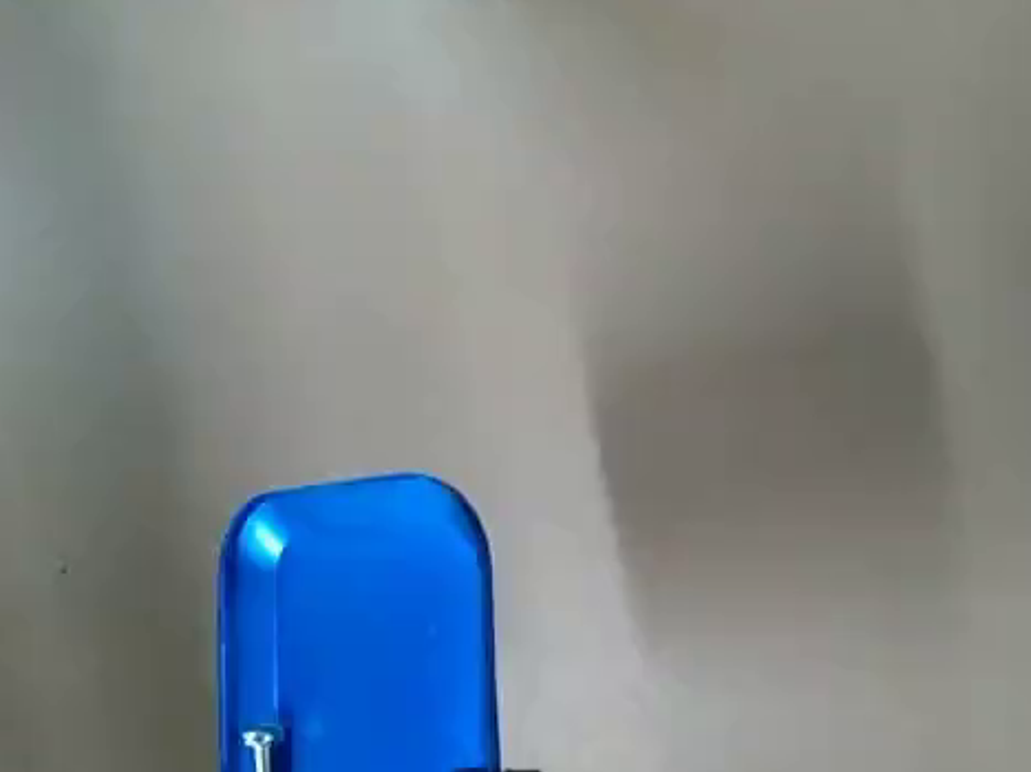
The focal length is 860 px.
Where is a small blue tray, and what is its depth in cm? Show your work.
Location: (354, 585)
Edge pixels: (221, 697), (495, 694)
Apparent span = sqrt((495 - 221)^2 + (697 - 694)^2) = 274 px
Physical span: about 5.6 cm
Depth = focal length * physical span / apparent span = 860 * 5.6 / 274 = 17.6 cm
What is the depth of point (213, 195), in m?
0.338
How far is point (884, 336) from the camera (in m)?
0.235
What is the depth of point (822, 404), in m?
0.245
